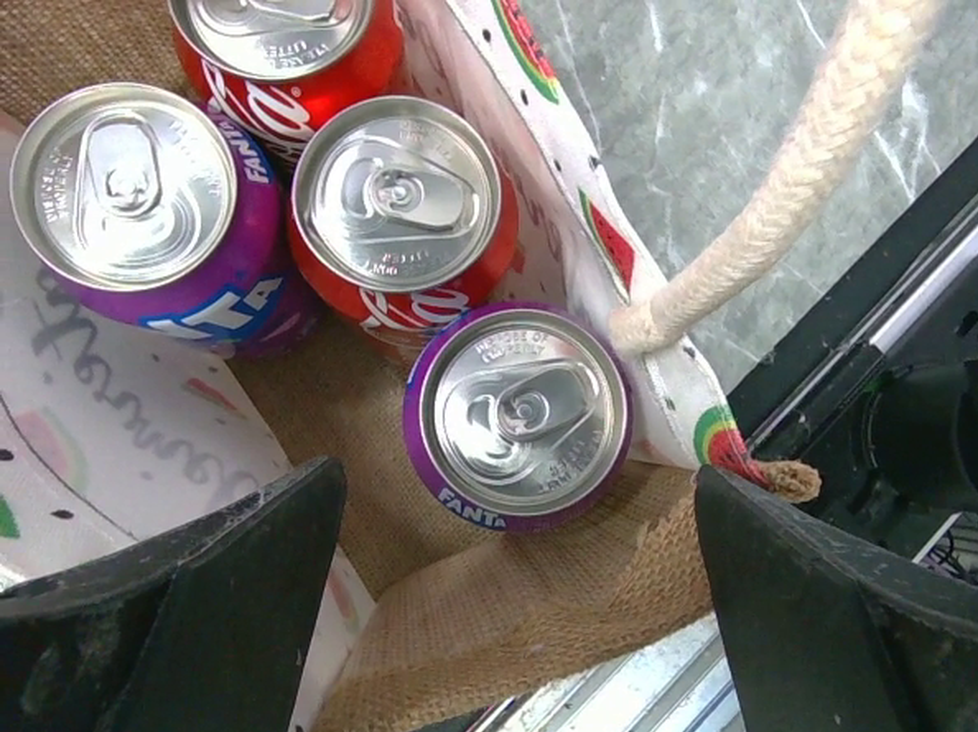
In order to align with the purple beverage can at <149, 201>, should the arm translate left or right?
The purple beverage can at <149, 201>? left.

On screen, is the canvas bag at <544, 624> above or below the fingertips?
In the picture, the canvas bag at <544, 624> is below the fingertips.

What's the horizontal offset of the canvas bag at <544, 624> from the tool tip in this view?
0.4cm right.

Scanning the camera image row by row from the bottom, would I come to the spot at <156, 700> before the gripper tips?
Yes.

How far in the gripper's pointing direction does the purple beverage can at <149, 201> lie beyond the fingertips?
Close to 5.9cm.

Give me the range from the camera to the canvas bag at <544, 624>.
Roughly 15.3cm from the viewpoint.

